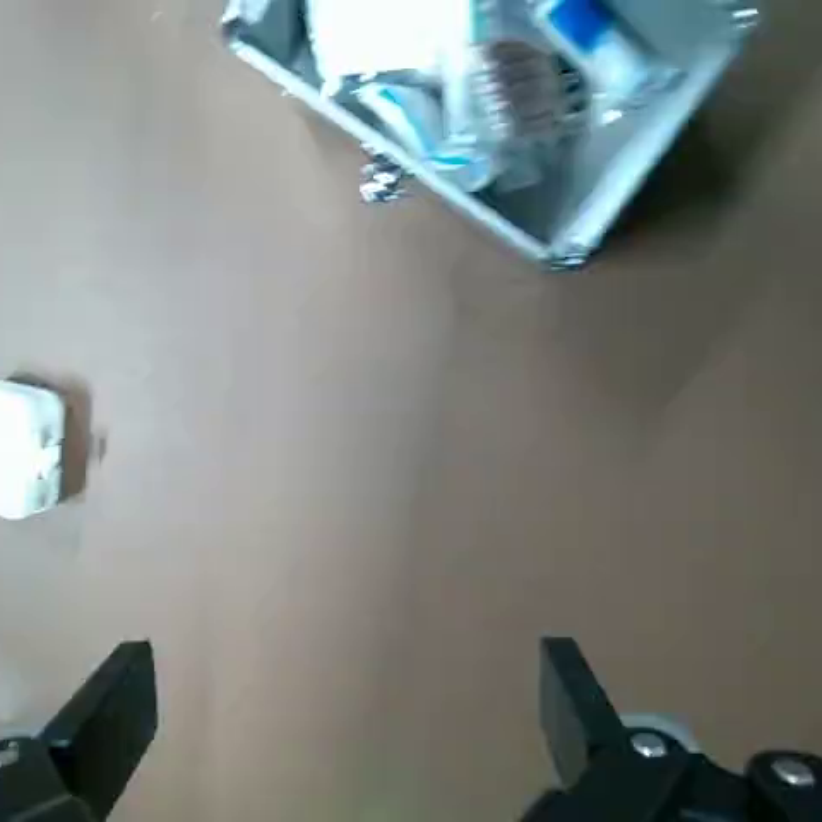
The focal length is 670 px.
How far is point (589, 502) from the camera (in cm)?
51.8
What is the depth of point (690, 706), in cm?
53.7
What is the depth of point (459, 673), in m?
0.565
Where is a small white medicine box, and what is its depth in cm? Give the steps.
Position in the image: (12, 449)
Opposite edges: (10, 519), (13, 381)
Size in the image = √((13 - 10)² + (519 - 381)²) = 138 px
Actual size ≈ 12.0 cm
Depth = focal length · actual size / size in the image = 670 · 12.0 / 138 = 58.3 cm
